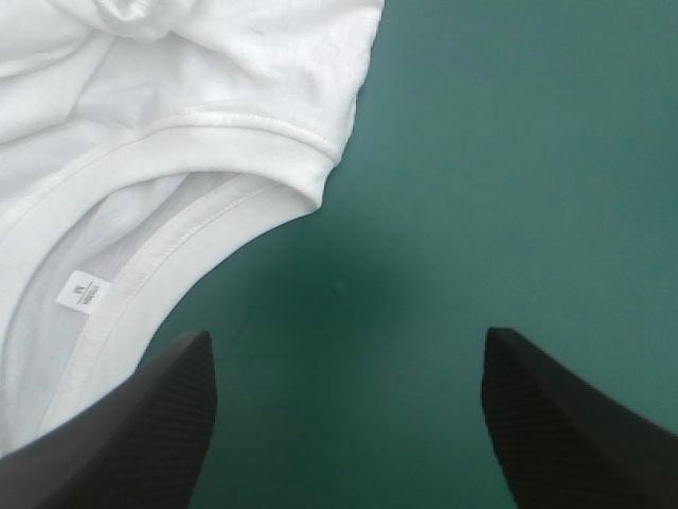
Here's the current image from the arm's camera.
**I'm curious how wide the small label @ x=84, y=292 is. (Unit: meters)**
0.015 m

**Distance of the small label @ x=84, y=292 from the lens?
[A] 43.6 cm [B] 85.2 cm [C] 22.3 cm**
[C] 22.3 cm

